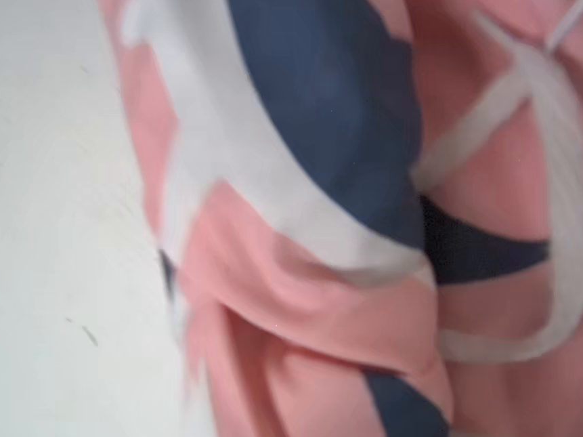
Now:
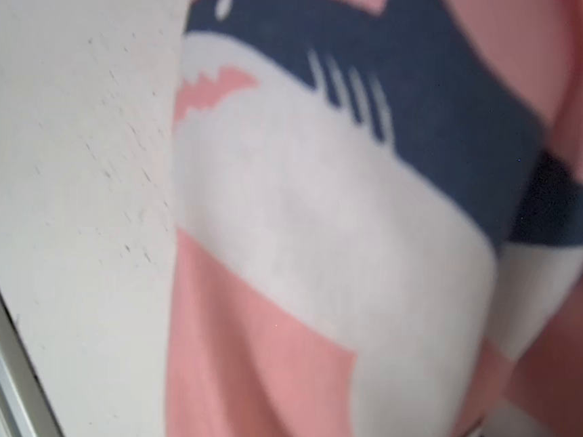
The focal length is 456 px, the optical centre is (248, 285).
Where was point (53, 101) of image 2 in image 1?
out of view
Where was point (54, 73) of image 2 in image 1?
out of view
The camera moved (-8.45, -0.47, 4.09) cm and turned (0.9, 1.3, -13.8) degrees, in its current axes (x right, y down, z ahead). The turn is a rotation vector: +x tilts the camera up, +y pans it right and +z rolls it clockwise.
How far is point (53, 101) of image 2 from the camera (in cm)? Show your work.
Match in image 1: out of view, so can't triangulate
Depth by eye ≈ 18.5 cm
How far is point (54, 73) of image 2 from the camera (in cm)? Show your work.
Match in image 1: out of view, so can't triangulate
Depth by eye ≈ 18.4 cm
